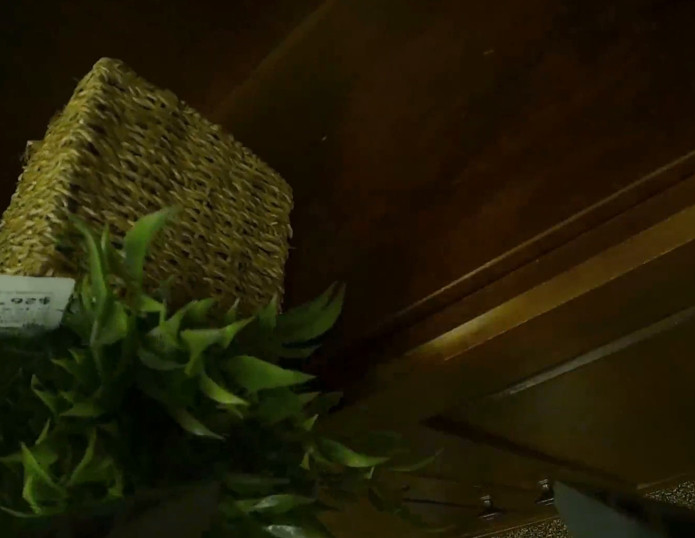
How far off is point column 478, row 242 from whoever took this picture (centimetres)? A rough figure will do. 21 centimetres
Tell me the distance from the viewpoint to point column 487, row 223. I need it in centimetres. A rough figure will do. 21 centimetres
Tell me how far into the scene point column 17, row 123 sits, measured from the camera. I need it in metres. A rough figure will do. 0.43 metres
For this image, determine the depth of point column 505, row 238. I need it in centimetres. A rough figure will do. 20 centimetres
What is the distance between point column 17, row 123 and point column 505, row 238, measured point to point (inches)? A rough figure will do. 17 inches
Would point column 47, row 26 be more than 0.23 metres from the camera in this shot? yes
